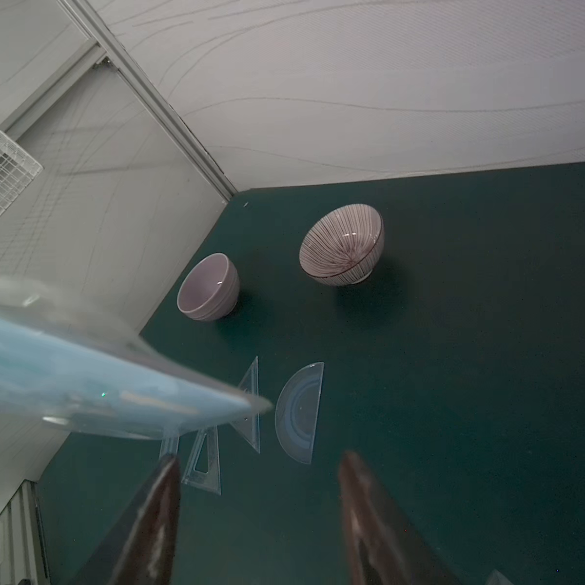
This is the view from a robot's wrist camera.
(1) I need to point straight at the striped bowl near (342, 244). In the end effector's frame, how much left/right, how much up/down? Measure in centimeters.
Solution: 11.9 centimeters to the right; 7.1 centimeters down
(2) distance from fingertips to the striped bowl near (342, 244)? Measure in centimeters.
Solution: 40.1 centimeters
